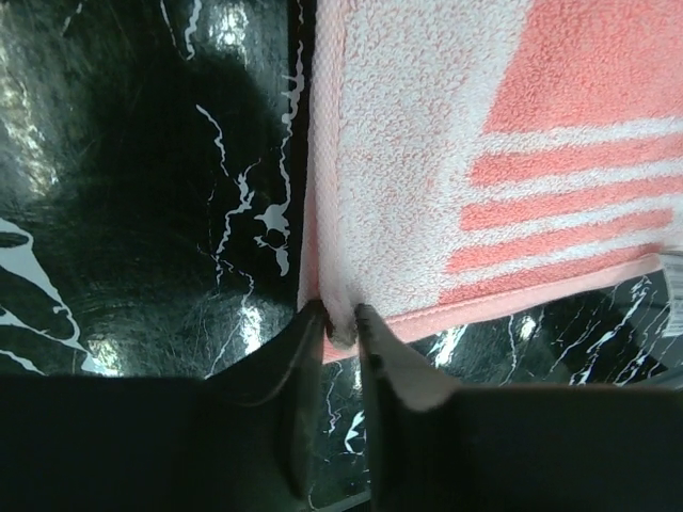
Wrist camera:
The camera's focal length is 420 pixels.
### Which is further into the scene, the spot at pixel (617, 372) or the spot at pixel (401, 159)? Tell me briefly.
The spot at pixel (617, 372) is deeper.

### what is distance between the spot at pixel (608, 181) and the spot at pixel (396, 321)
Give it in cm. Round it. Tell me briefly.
roughly 10 cm

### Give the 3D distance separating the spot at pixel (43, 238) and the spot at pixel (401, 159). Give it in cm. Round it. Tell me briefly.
approx 10 cm

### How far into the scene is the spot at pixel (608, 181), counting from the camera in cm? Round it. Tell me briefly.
About 17 cm from the camera.

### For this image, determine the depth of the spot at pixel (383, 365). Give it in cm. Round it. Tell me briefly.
It's about 9 cm away.

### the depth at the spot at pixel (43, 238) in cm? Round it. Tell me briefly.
About 10 cm.

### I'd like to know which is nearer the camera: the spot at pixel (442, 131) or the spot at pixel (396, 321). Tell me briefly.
The spot at pixel (442, 131) is the nearer one.

